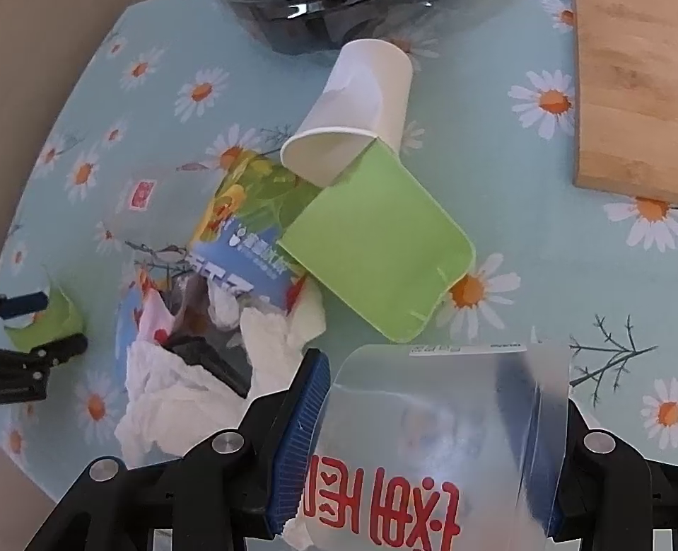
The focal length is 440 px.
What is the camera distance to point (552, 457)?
7.0 centimetres

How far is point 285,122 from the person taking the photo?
1.050 ft

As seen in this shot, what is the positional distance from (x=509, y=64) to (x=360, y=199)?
0.170 metres

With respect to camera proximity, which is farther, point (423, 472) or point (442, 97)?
point (442, 97)

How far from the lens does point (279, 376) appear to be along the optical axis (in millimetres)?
187

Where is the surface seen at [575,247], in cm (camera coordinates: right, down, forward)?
(13.7, -1.5, 22.7)

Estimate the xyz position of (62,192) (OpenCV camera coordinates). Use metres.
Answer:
(-0.307, -0.084, 0.401)

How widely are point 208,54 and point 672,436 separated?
1.608 feet

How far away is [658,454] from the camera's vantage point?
7.00 inches

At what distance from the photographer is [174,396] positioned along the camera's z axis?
0.646 ft

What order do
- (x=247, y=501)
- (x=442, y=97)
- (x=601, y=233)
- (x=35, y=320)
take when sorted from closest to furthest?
(x=247, y=501)
(x=601, y=233)
(x=442, y=97)
(x=35, y=320)

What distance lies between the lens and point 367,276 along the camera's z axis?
0.705 feet

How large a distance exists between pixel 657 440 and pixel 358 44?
12.00 inches

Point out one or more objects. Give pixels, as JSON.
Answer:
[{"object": "thin clear cup", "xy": [444, 460]}]

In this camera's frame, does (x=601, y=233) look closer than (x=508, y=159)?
Yes

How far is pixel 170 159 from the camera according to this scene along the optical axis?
0.350 meters

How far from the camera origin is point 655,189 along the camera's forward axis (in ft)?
0.677

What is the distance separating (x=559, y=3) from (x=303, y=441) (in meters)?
0.374
